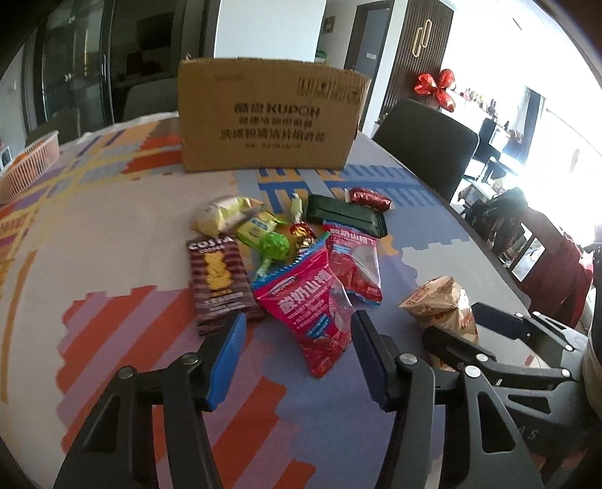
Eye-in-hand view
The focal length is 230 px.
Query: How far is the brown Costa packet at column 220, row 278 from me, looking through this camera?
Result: 16.1 cm.
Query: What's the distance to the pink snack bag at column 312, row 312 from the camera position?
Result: 12.7 cm.
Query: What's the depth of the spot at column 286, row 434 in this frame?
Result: 10.5 cm.
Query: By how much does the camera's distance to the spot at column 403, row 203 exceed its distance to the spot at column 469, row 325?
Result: 16.2 cm.
